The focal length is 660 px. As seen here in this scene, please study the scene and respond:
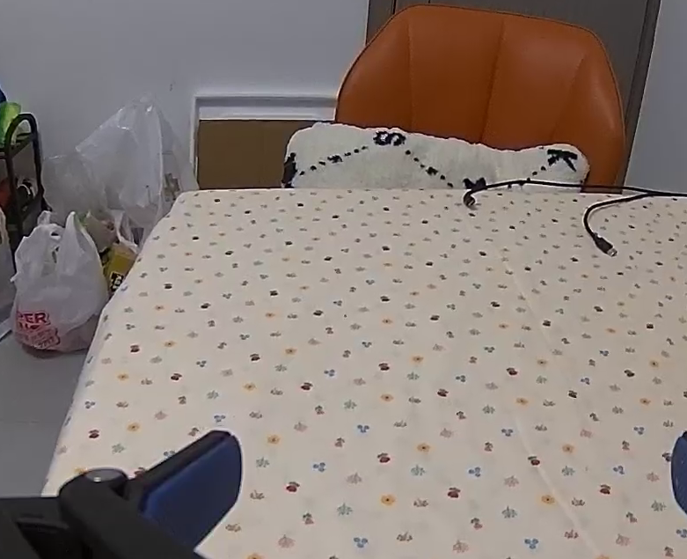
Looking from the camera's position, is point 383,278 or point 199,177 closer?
point 383,278

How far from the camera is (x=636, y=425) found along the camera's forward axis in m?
0.387

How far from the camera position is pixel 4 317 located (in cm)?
166.3

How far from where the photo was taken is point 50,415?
1.449 m

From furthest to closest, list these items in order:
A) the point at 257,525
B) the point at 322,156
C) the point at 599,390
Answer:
the point at 322,156 > the point at 599,390 > the point at 257,525

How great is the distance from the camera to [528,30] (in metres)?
1.037

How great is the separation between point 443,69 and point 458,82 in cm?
3.4

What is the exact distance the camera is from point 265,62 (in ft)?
5.910

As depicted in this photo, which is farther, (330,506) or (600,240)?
(600,240)

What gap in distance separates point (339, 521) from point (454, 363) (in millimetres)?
160

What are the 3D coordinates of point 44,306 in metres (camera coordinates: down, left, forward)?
(0.065, 0.749, 1.507)

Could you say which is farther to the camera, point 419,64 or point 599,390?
point 419,64

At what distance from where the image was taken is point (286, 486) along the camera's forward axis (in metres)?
0.347

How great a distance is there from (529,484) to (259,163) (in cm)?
158.4

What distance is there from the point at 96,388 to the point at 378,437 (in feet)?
0.623

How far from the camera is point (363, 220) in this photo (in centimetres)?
64.1

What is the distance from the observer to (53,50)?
1.724 meters

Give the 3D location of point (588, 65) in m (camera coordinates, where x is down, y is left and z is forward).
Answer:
(-0.353, -0.390, 0.972)

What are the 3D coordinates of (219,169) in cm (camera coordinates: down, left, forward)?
(-31.0, 36.0, 183.6)

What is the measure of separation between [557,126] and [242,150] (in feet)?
3.378

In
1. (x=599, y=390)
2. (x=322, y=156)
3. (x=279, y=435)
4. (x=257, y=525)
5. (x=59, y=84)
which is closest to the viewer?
(x=257, y=525)

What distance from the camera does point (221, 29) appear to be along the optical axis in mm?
1743

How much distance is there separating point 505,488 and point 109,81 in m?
1.786
